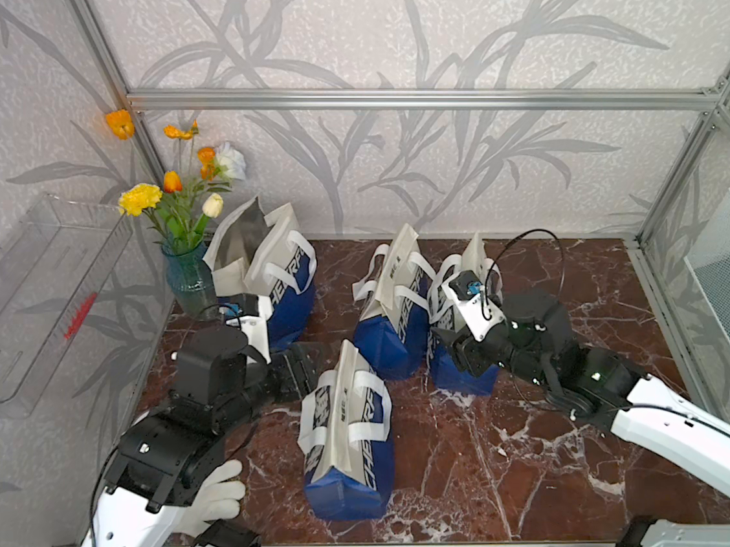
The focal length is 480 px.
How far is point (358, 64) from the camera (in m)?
0.932
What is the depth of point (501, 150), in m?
1.089
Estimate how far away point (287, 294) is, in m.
0.925
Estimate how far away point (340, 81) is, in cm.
95.5
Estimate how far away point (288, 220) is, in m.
0.917
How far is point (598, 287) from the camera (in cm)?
113.7
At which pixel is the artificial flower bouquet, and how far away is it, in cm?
(179, 210), 93.2 cm
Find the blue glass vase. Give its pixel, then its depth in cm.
(189, 277), 98.9 cm
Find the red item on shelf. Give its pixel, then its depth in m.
(78, 318), 0.684 m
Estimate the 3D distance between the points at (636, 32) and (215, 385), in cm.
93.9
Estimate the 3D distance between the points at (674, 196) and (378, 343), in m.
0.797
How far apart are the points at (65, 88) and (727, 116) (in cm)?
122.7
